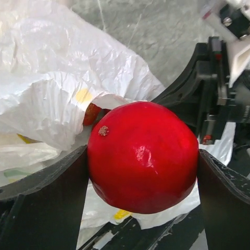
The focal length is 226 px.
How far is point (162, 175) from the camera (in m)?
0.120
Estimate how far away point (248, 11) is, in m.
0.151
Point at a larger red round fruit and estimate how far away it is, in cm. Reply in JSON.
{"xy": [143, 156], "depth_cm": 11.9}
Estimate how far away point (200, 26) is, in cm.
52.4
